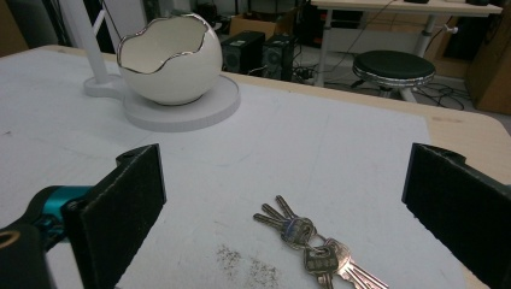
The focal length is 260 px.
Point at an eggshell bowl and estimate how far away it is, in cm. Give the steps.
Position in the image: (180, 82)
Endpoints: (130, 86), (215, 35)
Size in pixels = √((215 - 130)² + (86 - 35)²) = 99 px
True size ≈ 12.4 cm
Depth = focal length · true size / size in pixels = 260 · 12.4 / 99 = 32.6 cm
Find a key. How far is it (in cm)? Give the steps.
Position in the image: (319, 255)
Endpoints: (306, 269), (337, 266)
Size in pixels = √((337 - 306)² + (269 - 266)²) = 31 px
True size ≈ 2.3 cm
Depth = focal length · true size / size in pixels = 260 · 2.3 / 31 = 19.3 cm
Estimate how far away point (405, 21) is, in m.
2.006
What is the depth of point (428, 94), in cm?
182.5
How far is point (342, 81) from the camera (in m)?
2.036
